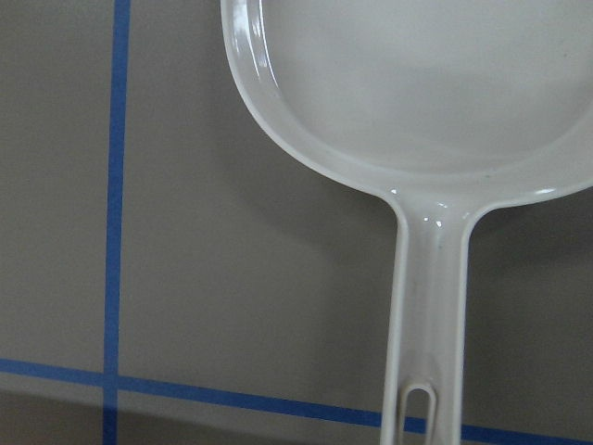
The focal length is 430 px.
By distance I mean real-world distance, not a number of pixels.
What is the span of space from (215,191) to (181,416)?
5.79 inches

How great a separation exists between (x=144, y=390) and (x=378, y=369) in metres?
0.151

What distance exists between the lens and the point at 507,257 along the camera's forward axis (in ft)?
0.795

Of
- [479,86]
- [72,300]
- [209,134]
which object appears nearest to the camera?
[479,86]

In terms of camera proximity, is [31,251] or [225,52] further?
[31,251]

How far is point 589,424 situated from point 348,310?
15.3 cm

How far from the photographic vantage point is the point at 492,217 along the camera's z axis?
0.240m

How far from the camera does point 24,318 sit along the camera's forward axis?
0.284 metres

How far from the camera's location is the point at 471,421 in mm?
256

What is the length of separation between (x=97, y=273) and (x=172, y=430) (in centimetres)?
11.3

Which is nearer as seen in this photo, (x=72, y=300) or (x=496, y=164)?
(x=496, y=164)

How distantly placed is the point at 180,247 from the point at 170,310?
4.0 cm

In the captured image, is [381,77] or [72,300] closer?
[381,77]

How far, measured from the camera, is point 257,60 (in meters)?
0.246

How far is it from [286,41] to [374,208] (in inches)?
4.21

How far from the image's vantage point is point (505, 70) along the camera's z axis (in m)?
0.231

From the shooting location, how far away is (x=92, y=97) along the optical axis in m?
0.262

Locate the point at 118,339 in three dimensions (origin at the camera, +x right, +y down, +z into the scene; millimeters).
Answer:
(-115, 74, 277)

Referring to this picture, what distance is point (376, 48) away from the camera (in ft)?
0.780

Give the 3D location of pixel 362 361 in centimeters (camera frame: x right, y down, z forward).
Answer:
(3.9, 8.2, 25.9)

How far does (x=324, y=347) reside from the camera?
26.1 centimetres

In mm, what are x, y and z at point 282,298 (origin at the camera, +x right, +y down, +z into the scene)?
(-9, 45, 261)

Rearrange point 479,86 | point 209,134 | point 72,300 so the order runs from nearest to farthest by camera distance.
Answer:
point 479,86, point 209,134, point 72,300
